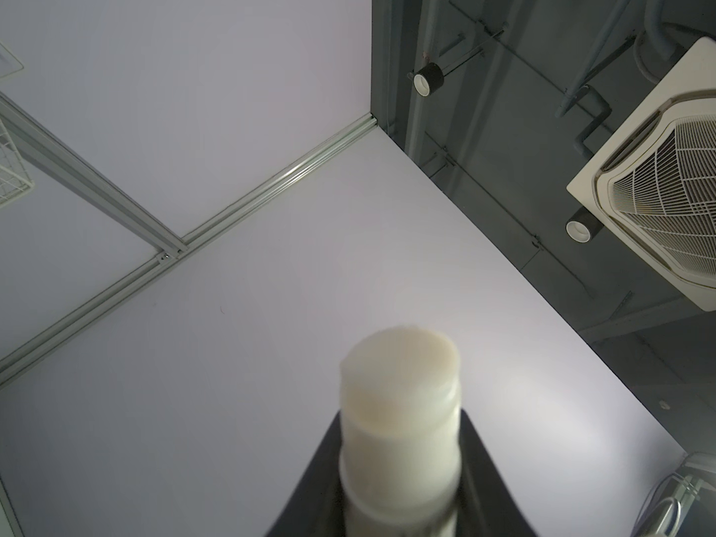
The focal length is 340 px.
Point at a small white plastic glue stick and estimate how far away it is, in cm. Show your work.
Pixel: (400, 377)
Edges: (342, 433), (458, 433)
Apparent span = 458 − 342 = 116 px
True span ≈ 2.3 cm
Depth = focal length × true span / apparent span = 340 × 2.3 / 116 = 6.7 cm
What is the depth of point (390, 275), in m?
0.78
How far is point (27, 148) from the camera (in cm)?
41.9
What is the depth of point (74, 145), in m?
0.47
